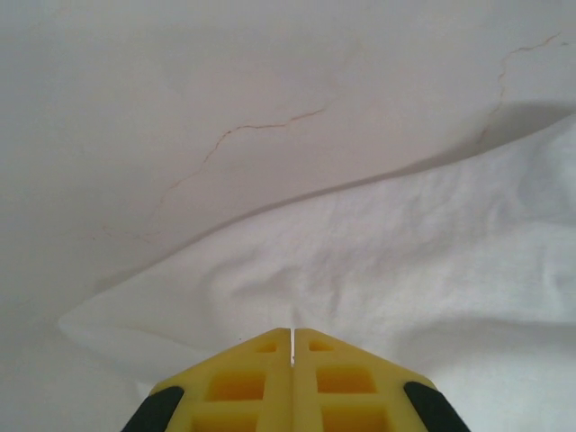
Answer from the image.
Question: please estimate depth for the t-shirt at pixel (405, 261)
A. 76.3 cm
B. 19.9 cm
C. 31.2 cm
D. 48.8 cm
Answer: B. 19.9 cm

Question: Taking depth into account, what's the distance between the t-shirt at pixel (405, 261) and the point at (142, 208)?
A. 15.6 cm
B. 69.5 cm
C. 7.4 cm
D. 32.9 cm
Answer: A. 15.6 cm

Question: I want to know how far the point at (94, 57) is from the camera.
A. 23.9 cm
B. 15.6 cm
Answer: A. 23.9 cm

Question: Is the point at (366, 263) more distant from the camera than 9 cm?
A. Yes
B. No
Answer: A. Yes

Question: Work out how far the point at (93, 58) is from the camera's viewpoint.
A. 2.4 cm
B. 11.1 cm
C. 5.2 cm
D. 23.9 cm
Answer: D. 23.9 cm

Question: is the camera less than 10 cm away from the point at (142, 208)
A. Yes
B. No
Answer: B. No

